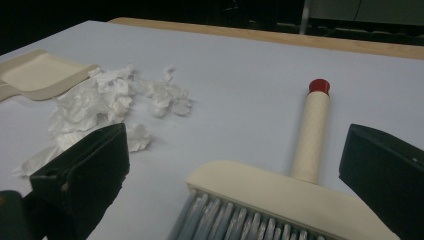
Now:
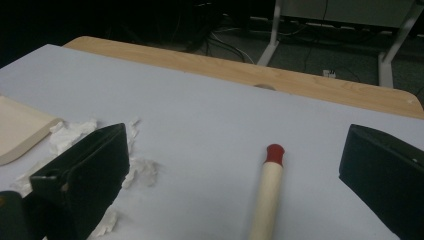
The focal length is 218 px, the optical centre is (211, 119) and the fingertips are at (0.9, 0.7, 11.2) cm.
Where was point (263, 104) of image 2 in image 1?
[301, 57]
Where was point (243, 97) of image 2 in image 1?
[280, 52]
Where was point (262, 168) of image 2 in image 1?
[306, 98]
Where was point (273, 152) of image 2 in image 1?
[318, 84]
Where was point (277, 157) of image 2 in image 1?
[323, 88]
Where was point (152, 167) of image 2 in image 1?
[187, 99]
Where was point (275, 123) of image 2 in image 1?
[316, 70]
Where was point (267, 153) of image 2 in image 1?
[311, 87]
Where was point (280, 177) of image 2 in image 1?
[327, 104]
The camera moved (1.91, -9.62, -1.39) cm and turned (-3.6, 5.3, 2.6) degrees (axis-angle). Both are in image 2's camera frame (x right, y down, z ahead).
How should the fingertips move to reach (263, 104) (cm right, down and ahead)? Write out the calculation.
In image 1: (301, 57)
Lens distortion: small
With the camera's turn undone = (301, 57) rotated by (3.6, -5.3, -2.6) degrees = (277, 41)
Parallax in y = 41 − 104 = -63 px
Pixels from centre = 41 − 119 = -78 px
Depth = (focal length × move down − pixels from centre × move ahead) ÷ parallax = (218 × (-9.62) − (-78) × (-1.39)) ÷ (-63) = (-2097.16 − 108.42) ÷ (-63) = -2205.58 ÷ (-63) = 35.0 cm
Right of the camera = (x − centre x) × depth ÷ focal length = (263 − 211) × 35.0 ÷ 218 = 8.3 cm
Down from the camera = (y − centre y) × depth ÷ focal length = (104 − 119) × 35.0 ÷ 218 = -2.4 cm
Offset = (right, down, depth) − fingertips = (8.3, -2.4, 35.0) − (0.9, 0.7, 11.2) = (7.4, -3.1, 23.8) cm
Between the fingers? no
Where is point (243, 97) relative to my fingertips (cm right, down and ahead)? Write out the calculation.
In image 1: (280, 52)
Lens distortion: small
With the camera's turn undone = (280, 52) rotated by (3.6, -5.3, -2.6) degrees = (256, 36)
Parallax in y = 36 − 97 = -61 px
Pixels from centre = 36 − 119 = -83 px
Depth = (focal length × move down − pixels from centre × move ahead) ÷ parallax = (218 × (-9.62) − (-83) × (-1.39)) ÷ (-61) = (-2097.16 − 115.37) ÷ (-61) = -2212.53 ÷ (-61) = 36.3 cm
Right of the camera = (x − centre x) × depth ÷ focal length = (243 − 211) × 36.3 ÷ 218 = 5.3 cm
Down from the camera = (y − centre y) × depth ÷ focal length = (97 − 119) × 36.3 ÷ 218 = -3.7 cm
Offset = (right, down, depth) − fingertips = (5.3, -3.7, 36.3) − (0.9, 0.7, 11.2) = (4.4, -4.4, 25.1) cm
Between the fingers? no
